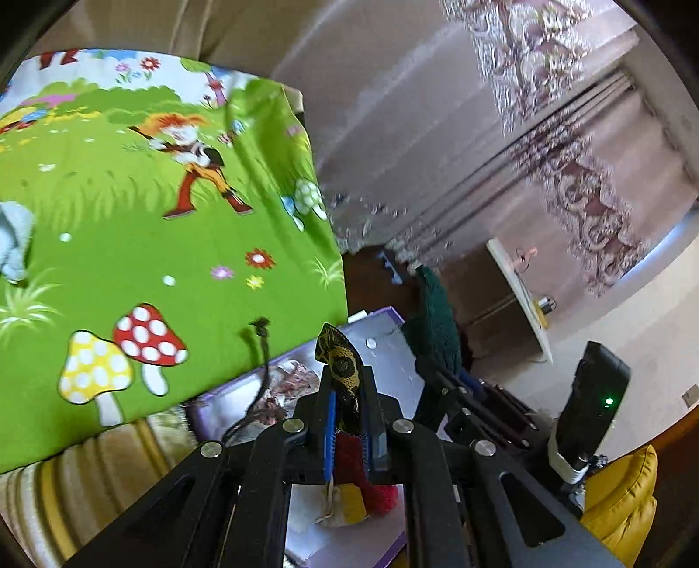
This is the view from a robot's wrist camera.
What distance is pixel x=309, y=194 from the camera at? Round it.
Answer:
34 centimeters
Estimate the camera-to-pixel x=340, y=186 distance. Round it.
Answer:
83 centimeters
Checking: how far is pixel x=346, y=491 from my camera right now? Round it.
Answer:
25 centimeters
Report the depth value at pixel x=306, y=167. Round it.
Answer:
34 centimeters
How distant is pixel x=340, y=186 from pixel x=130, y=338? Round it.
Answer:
81 centimeters
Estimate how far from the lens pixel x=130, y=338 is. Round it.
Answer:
15 centimeters
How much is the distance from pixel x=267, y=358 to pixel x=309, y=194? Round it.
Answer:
23 centimeters
